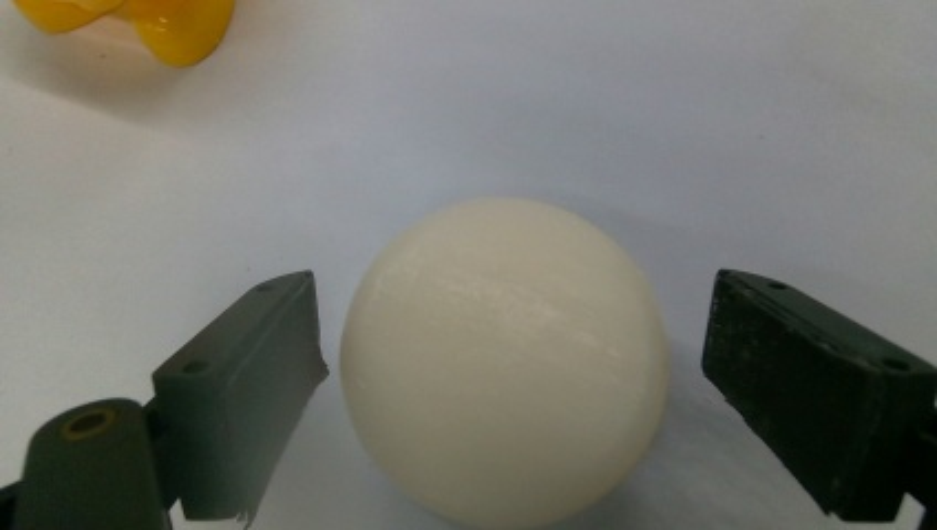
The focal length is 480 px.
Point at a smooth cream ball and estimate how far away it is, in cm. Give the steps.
Pixel: (504, 343)
Opposite edges: (341, 363), (666, 363)
Size in pixels = 666 - 341 = 325 px
True size ≈ 6.4 cm
Distance from the camera = focal length × true size / size in pixels = 480 × 6.4 / 325 = 9.5 cm
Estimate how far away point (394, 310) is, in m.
0.096
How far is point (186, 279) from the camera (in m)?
0.144
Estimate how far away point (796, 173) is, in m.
0.132
